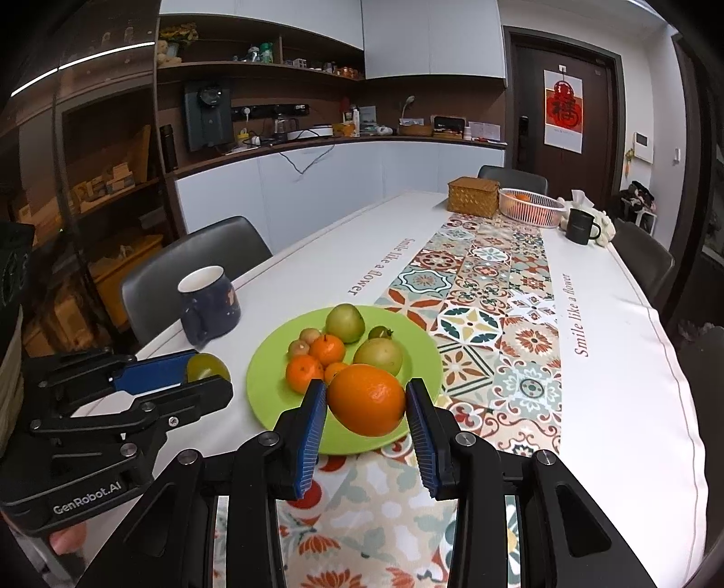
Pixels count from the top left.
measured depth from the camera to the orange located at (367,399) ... 10.8 centimeters
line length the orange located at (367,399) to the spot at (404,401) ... 1.7 centimeters
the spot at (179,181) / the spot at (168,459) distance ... 90.7 centimeters
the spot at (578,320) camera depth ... 37.0 centimeters
